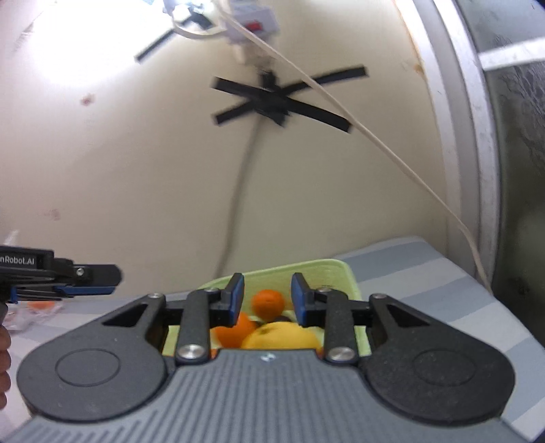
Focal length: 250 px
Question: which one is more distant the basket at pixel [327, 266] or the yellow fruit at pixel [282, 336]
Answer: the basket

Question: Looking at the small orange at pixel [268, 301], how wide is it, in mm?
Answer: 37 mm

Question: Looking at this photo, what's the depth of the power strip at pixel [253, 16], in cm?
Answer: 24.7 cm

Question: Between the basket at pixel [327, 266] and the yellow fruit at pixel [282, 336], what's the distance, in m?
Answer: 0.122 m

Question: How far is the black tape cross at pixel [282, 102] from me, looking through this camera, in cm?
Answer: 33.6 cm

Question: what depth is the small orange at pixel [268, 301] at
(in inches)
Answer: 10.5 in

